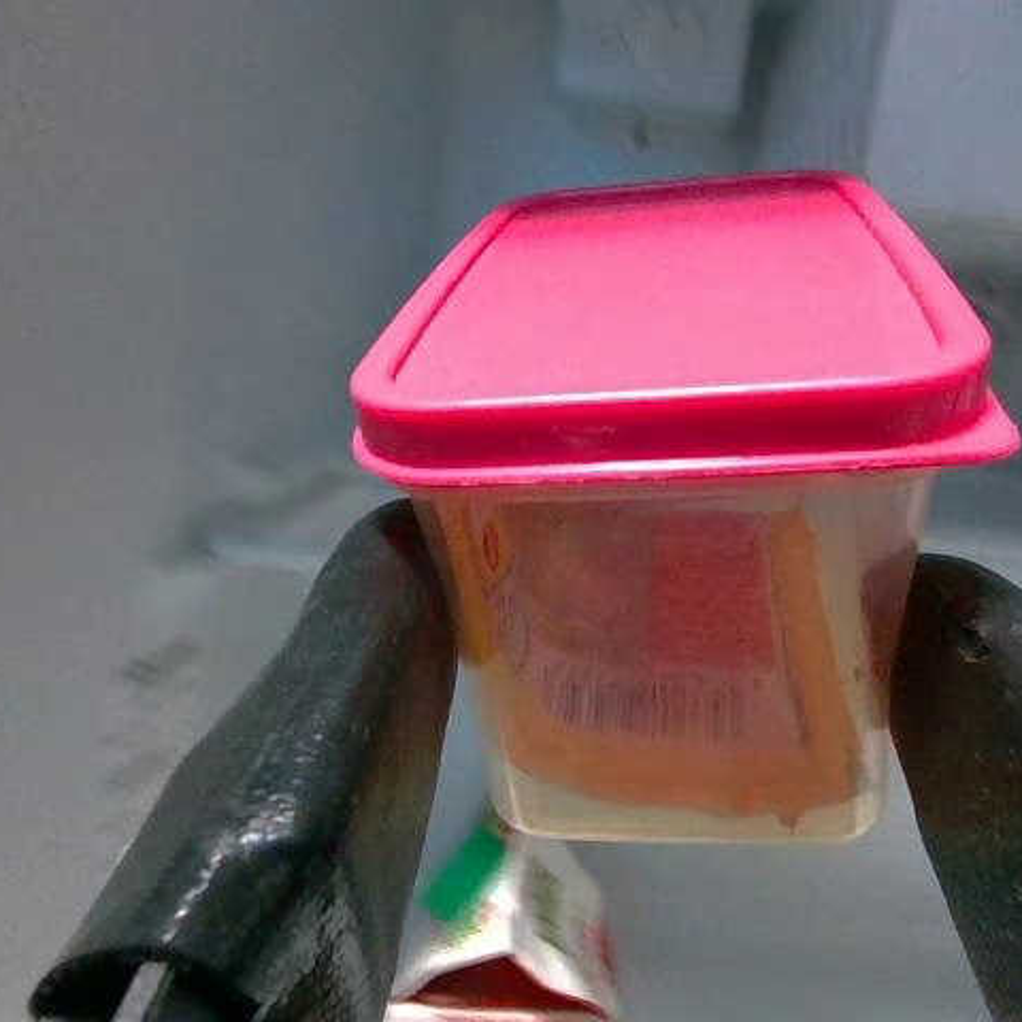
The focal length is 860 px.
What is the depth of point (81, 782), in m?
0.18
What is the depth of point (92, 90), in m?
0.16
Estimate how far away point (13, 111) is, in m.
0.14
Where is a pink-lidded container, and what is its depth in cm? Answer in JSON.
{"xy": [669, 409], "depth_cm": 7.2}
